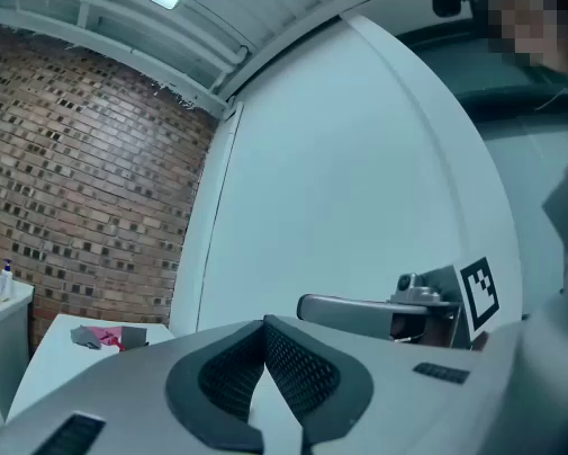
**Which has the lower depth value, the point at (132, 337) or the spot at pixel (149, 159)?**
the point at (132, 337)

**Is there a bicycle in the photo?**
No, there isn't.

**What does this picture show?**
A wide-angle view from a gripper with dark textured fingers, facing a large white door or panel with a metal handle and a black-and-white square marker, beside a brick wall and a white surface with some crumpled cloths on it.

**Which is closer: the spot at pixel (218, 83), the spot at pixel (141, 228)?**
the spot at pixel (141, 228)

